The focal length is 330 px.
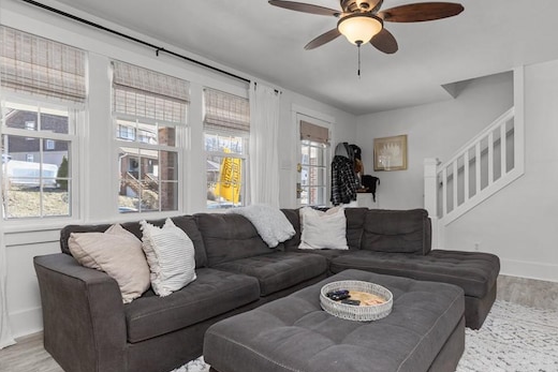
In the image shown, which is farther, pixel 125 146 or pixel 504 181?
pixel 504 181

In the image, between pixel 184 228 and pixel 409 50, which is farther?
pixel 409 50

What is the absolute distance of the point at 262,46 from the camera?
348 centimetres

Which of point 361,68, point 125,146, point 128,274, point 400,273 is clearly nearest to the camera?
point 128,274

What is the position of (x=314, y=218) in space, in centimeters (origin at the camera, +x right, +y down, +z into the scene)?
(40, 35, 357)

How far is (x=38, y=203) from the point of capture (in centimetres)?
279

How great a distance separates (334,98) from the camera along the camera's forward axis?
5296mm

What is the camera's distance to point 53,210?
2.86 metres

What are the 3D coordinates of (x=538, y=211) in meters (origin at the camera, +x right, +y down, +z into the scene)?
(3.13, 0.31, 3.75)

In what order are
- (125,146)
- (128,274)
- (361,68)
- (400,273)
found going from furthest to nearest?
(361,68)
(125,146)
(400,273)
(128,274)

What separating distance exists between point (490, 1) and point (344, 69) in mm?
1735

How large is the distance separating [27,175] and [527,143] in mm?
5154

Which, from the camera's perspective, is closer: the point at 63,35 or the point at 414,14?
the point at 414,14

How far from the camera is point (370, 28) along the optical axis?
223cm

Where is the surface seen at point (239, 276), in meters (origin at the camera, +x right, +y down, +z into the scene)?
(-0.28, 0.66, 2.42)

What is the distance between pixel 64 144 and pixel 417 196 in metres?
5.11

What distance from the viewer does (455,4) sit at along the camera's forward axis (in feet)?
6.45

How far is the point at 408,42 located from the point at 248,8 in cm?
163

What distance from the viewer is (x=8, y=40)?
2.55m

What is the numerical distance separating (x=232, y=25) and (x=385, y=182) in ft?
13.7

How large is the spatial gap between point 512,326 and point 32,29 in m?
4.28

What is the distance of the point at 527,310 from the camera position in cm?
270

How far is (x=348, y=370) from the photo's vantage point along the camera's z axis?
109cm
